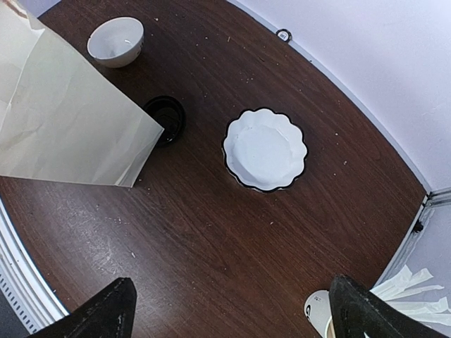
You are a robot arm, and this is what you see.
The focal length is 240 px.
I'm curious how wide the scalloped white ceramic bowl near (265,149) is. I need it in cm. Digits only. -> 13.3
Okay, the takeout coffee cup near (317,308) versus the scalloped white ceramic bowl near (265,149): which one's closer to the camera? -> takeout coffee cup
